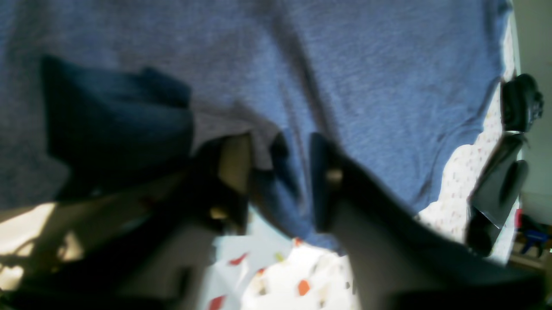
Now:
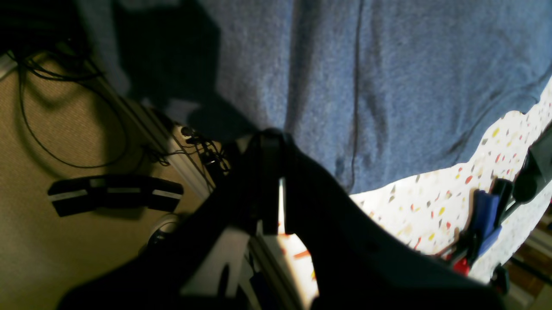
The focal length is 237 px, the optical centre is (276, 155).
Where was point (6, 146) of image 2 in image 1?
out of view
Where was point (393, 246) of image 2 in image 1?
on the gripper
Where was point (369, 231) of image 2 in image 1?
on the gripper
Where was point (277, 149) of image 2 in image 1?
moved
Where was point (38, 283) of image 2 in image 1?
out of view
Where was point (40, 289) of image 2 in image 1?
out of view
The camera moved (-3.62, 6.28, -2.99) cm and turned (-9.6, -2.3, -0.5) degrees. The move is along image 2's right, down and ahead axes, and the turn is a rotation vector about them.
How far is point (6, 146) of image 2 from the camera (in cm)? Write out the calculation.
In image 1: out of view, so can't triangulate
Estimated depth ≈ 61.7 cm
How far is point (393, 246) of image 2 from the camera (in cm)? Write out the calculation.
In image 1: it moves with the camera, so can't triangulate
Estimated depth ≈ 5.6 cm
